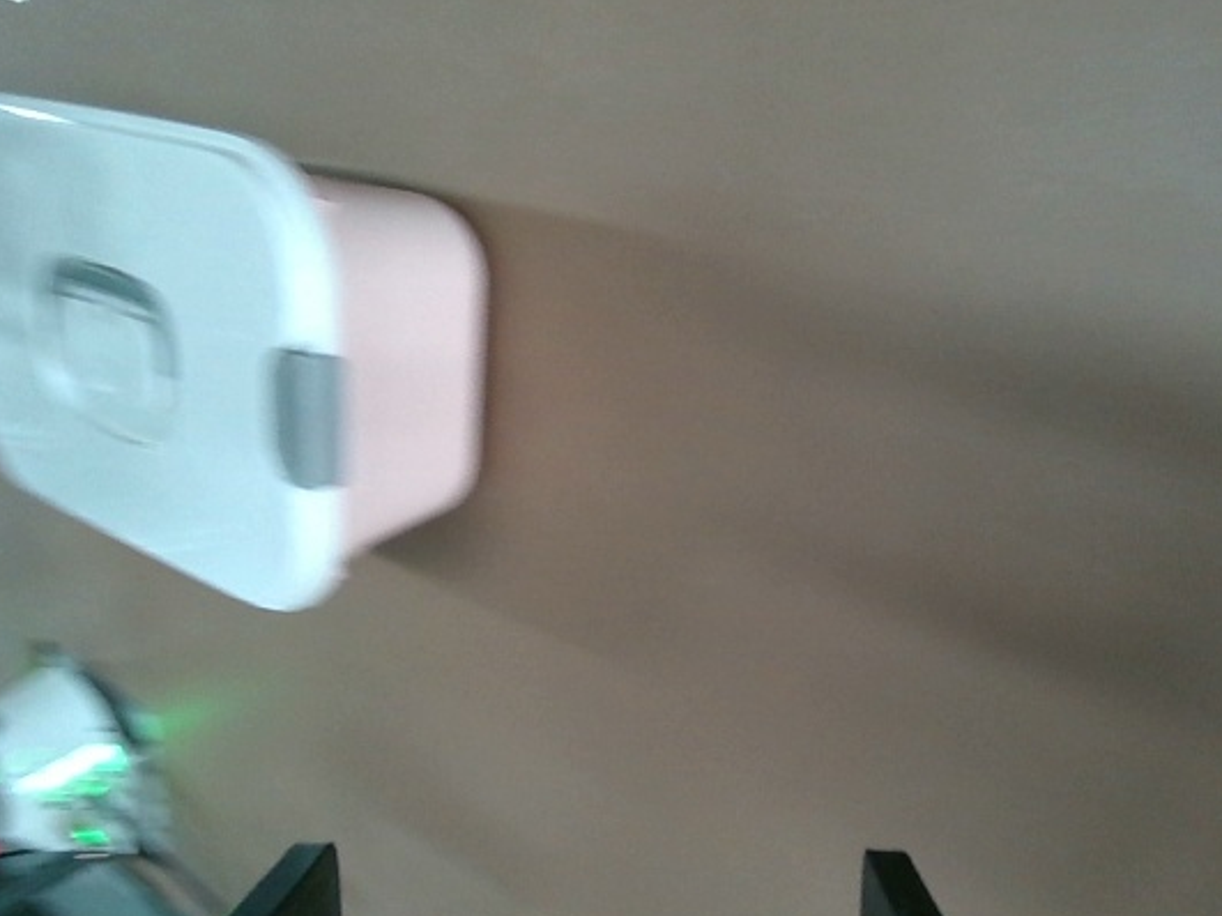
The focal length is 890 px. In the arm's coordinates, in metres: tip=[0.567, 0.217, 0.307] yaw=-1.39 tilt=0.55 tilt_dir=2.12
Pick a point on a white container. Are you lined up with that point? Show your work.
White container: pixel (226, 348)
Going straight down, the gripper lands at: (964, 498)
Offset right in the image ≈ -0.304 m
Offset up in the image ≈ 0.071 m
Image right, in the arm's axes = (cos(yaw), sin(yaw)) = (cos(-1.39), sin(-1.39)) = (0.180, -0.984)
Image up, in the arm's axes = (-sin(yaw), cos(yaw)) = (0.984, 0.180)
Move = offset right · image right + offset up · image up = -0.304 · (0.180, -0.984) + 0.071 · (0.984, 0.180) = (0.015, 0.312) m
Target = tip + move = (0.567, 0.217) + (0.015, 0.312) = (0.582, 0.529) m
Distance to move = √(0.015² + 0.312²) = 0.312 m
Lined up (within 0.02 m)? 0.312 ≥ 0.02, so no
